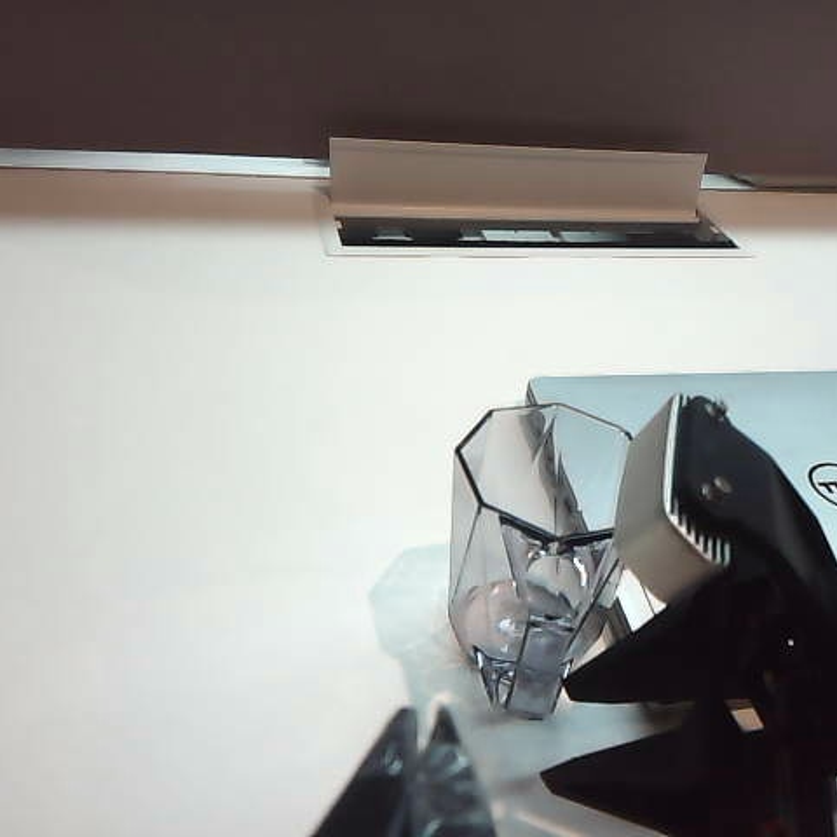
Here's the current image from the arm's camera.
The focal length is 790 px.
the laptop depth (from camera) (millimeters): 462
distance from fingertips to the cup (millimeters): 186
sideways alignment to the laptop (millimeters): 201 right
